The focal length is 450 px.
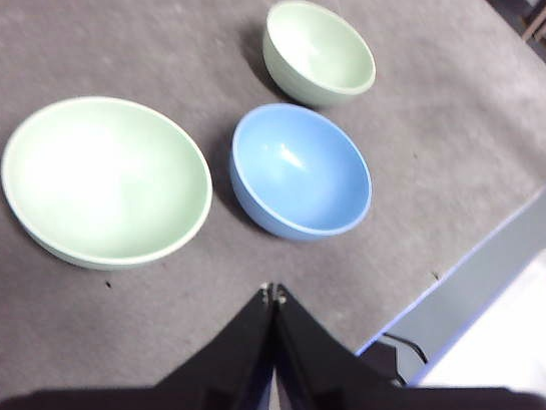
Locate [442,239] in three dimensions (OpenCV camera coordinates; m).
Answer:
(0.190, 0.038, 0.512)

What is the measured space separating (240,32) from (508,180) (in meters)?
0.410

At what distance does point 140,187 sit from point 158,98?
0.114 m

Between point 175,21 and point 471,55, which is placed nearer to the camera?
point 175,21

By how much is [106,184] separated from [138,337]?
124 millimetres

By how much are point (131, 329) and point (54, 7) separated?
12.87 inches

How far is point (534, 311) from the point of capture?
0.498 metres

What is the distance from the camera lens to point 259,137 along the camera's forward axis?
17.09 inches

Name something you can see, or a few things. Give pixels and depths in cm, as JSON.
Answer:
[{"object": "blue bowl", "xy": [301, 171], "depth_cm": 46.4}]

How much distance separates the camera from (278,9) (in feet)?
1.707

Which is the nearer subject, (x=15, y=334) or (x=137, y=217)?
(x=15, y=334)

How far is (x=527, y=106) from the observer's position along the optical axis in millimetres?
771

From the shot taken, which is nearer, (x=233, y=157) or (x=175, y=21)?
(x=233, y=157)

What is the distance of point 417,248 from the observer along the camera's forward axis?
1.605ft

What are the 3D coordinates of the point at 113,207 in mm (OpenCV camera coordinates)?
(-126, 2, 362)

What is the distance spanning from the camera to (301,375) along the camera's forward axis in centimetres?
8.3

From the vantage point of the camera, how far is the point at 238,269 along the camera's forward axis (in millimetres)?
388

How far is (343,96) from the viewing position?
50.7 cm
